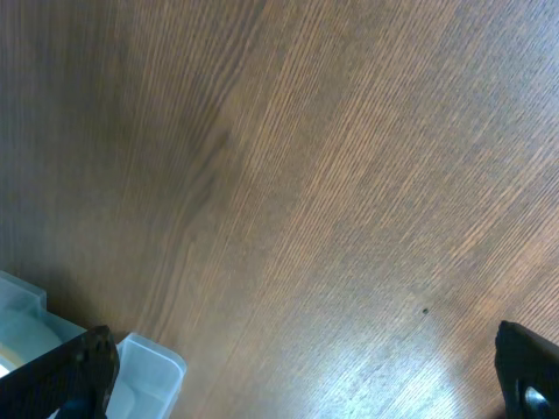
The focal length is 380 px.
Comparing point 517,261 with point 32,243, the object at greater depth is point 32,243.
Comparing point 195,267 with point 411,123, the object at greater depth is point 195,267.
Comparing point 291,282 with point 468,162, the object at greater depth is point 291,282.
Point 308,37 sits 23 cm from the camera.
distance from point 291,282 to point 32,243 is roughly 27 cm
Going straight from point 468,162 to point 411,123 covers 4 cm.
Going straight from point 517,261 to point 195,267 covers 26 cm.
